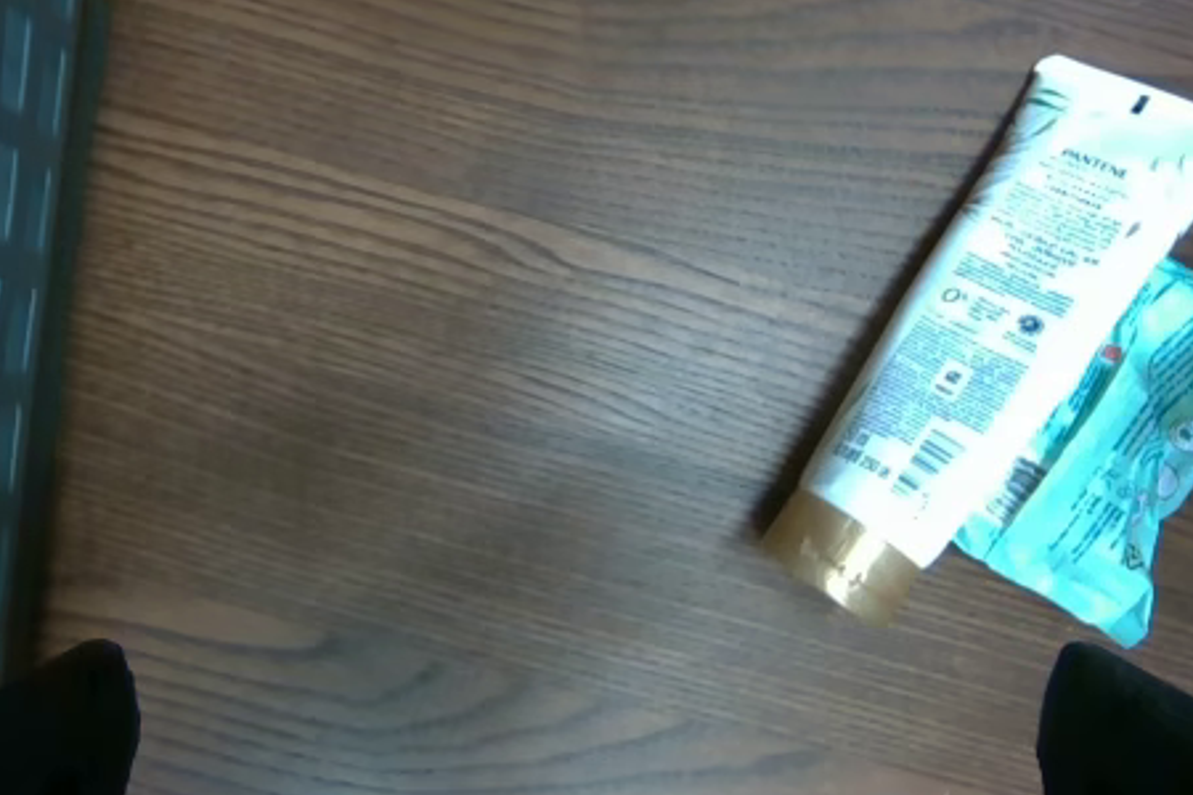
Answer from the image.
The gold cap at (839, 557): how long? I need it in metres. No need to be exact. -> 0.05
